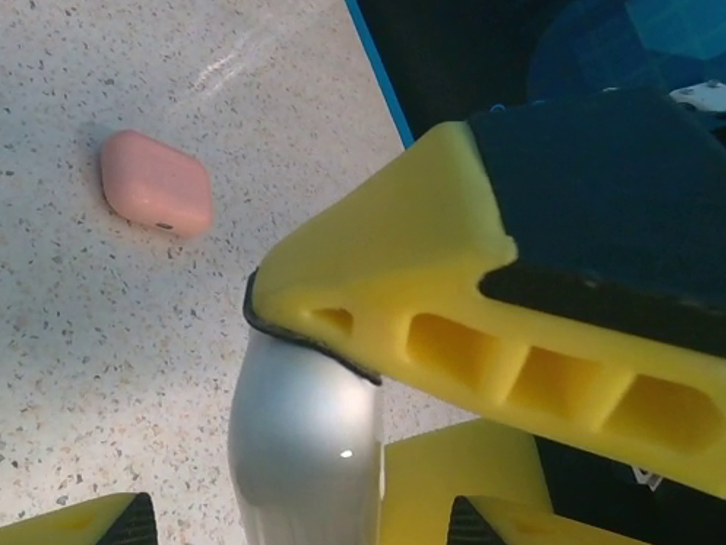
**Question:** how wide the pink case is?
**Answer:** 5.5 cm

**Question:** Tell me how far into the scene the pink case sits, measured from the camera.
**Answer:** 26.2 cm

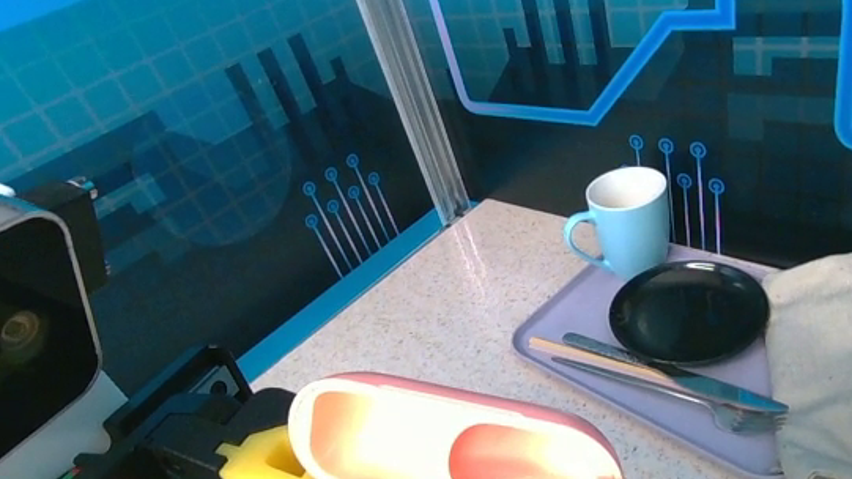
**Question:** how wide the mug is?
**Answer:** 9.8 cm

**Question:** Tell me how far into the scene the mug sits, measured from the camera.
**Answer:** 66.6 cm

